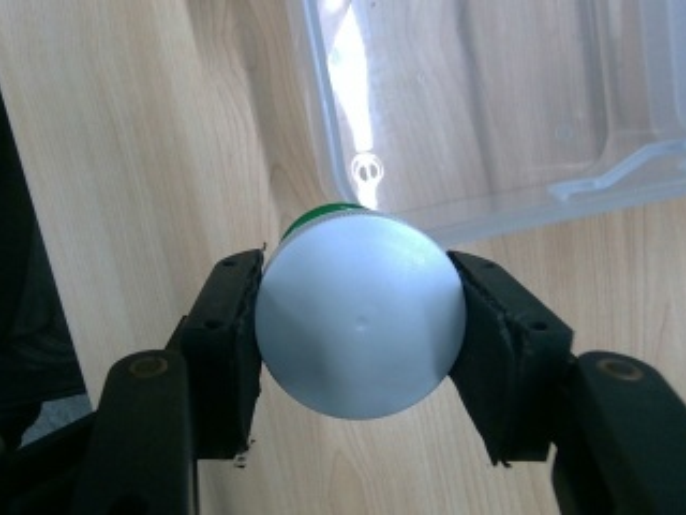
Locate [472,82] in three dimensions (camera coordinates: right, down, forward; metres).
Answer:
(0.073, -0.100, 0.270)

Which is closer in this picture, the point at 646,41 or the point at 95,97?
the point at 95,97

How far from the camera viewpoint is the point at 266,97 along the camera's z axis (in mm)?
253

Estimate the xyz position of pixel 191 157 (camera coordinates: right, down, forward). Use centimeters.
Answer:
(-8.3, -5.5, 25.1)

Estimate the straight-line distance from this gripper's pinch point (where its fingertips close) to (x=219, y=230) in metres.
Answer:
0.163

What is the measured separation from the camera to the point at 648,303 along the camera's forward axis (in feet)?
1.001

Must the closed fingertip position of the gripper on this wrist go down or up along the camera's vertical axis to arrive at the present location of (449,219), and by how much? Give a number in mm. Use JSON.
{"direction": "up", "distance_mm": 28}

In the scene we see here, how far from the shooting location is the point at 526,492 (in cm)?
30.8

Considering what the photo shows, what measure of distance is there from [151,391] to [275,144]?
8.30 inches

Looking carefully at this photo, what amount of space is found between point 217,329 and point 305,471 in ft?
0.794

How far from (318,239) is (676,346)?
1.049 ft

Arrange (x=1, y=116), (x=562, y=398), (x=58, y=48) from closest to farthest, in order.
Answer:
(x=562, y=398), (x=58, y=48), (x=1, y=116)

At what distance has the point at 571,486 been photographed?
0.069 metres

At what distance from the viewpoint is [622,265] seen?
0.299 metres

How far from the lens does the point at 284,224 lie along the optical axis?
263 millimetres

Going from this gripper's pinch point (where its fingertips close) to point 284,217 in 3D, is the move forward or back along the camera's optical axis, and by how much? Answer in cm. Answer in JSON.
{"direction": "forward", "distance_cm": 14.9}

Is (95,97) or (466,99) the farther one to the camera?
(466,99)

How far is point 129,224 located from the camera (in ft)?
0.819

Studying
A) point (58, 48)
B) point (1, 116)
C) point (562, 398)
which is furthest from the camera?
point (1, 116)

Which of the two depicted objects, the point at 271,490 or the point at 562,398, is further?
the point at 271,490

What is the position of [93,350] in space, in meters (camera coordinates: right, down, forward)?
(-0.142, 0.053, 0.254)

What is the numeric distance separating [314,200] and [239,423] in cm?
19.7

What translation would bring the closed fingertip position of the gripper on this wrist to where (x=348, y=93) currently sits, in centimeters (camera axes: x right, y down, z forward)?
(0.1, -9.8, 14.7)

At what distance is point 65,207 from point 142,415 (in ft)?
0.752

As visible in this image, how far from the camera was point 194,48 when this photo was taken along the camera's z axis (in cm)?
24.5

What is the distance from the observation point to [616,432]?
5.8 centimetres

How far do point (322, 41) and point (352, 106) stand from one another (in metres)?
0.038
